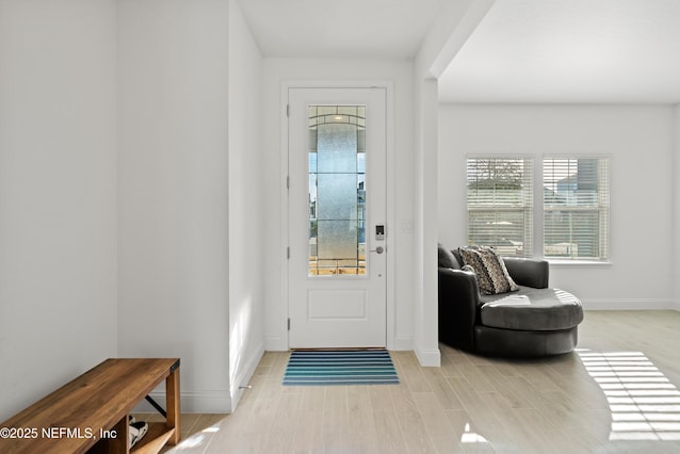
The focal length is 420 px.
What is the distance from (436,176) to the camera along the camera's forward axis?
335cm

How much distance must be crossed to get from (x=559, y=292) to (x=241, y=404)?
3.08 meters

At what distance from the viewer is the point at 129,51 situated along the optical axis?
2534 mm

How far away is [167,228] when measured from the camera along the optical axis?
255cm

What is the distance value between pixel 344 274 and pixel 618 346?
259 cm

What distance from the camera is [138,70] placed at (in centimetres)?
254

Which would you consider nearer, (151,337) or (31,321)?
(31,321)

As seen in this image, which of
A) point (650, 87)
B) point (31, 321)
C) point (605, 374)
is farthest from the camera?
point (650, 87)

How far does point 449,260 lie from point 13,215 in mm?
3287

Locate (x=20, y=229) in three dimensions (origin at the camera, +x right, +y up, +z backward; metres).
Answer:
(-1.35, -0.01, -1.78)

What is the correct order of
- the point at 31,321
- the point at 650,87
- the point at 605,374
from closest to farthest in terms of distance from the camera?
the point at 31,321 < the point at 605,374 < the point at 650,87

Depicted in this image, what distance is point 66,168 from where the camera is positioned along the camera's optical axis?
2056 mm

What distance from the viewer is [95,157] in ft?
7.55

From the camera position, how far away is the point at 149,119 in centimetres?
254

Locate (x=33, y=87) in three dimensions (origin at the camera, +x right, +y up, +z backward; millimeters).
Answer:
(-1344, 610, -1842)

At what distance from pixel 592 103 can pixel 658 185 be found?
136 cm

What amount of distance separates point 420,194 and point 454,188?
191cm

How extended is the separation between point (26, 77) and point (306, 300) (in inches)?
102

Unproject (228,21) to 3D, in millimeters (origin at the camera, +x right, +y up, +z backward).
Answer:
(-673, 1241, -2540)

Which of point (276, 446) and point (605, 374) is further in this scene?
point (605, 374)

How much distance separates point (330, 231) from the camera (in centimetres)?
377

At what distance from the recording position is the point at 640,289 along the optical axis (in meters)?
5.33

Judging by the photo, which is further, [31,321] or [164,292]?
[164,292]
